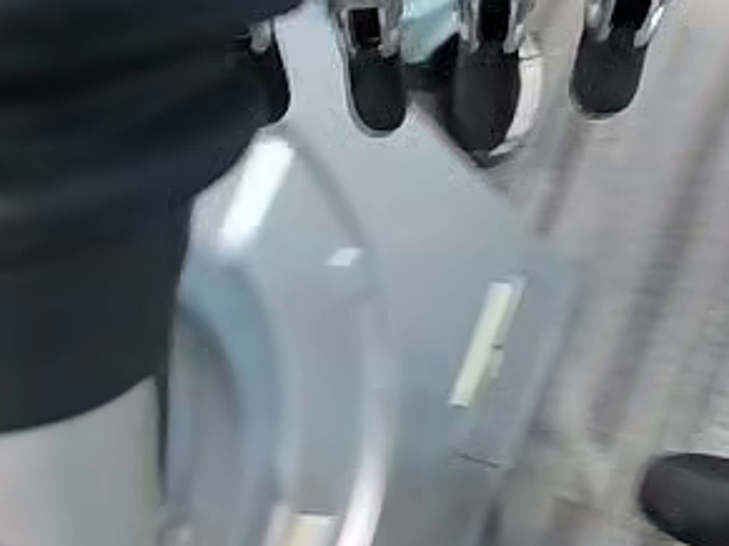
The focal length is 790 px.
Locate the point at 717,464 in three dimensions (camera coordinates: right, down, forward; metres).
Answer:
(0.242, 0.132, 0.527)

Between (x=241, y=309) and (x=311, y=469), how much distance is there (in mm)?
105

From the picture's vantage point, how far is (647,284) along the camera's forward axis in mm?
619

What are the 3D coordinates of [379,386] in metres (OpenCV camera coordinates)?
(0.007, 0.059, 0.404)

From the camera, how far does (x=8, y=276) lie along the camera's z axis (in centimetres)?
8.8

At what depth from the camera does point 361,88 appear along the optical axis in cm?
17.8

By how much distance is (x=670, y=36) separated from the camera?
67.9 cm

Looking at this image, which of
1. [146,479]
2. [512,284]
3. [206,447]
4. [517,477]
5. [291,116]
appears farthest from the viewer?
[517,477]

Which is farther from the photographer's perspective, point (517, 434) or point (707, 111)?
point (707, 111)

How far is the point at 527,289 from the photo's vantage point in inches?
19.54

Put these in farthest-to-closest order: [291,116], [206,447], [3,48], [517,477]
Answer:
[517,477] > [206,447] > [291,116] > [3,48]

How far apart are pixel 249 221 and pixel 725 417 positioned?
0.408 metres

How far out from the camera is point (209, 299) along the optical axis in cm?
33.8

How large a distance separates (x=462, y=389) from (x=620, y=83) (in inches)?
12.04

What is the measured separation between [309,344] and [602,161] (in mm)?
402

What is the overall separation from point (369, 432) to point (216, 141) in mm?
353

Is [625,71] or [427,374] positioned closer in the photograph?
[625,71]

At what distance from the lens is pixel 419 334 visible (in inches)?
16.48

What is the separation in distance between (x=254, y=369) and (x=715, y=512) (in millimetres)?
334

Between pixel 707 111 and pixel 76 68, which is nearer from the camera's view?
pixel 76 68

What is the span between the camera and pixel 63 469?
0.460ft

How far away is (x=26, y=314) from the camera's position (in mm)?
103

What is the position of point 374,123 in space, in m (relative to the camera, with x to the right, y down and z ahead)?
(0.002, -0.035, 0.186)
